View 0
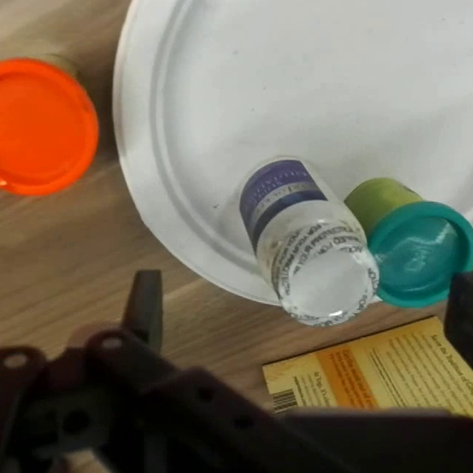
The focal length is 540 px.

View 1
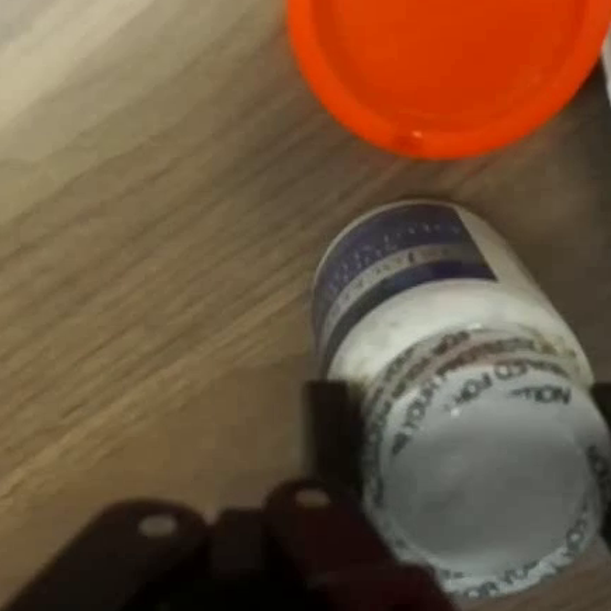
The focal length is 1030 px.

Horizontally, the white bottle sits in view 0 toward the right.
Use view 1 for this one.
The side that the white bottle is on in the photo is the right.
